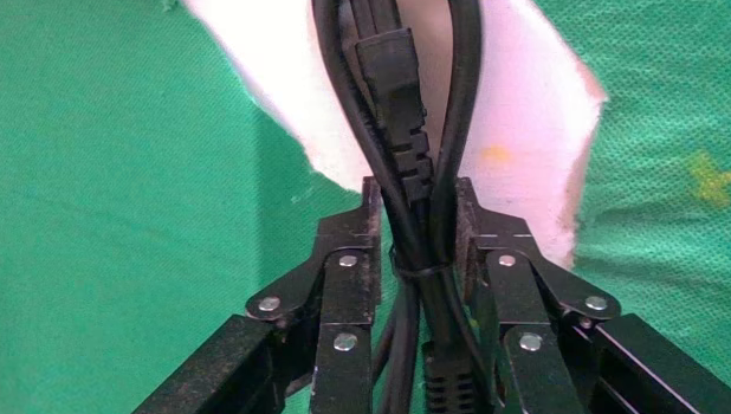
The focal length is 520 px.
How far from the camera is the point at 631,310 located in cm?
16.4

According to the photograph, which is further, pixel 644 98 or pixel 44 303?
pixel 44 303

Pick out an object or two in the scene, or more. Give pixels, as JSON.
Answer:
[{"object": "power cord", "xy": [395, 68]}]

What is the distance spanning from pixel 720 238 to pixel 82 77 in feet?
0.81

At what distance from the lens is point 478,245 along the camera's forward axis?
0.419ft

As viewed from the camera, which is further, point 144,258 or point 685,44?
point 144,258

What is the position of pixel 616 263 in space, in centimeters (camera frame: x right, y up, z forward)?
(8.0, -1.8, 16.0)

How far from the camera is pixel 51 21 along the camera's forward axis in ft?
0.71

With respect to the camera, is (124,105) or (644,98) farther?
(124,105)

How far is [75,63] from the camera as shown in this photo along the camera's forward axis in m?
0.22

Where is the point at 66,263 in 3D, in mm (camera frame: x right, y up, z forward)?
(-156, -29, 276)

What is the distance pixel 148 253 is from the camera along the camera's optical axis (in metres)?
0.25

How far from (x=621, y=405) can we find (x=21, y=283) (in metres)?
0.32

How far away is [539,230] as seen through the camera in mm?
166

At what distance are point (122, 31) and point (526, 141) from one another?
0.16 metres

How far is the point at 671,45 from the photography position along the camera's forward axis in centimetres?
13.2

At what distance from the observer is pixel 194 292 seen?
244 mm

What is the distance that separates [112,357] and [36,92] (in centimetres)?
14.6
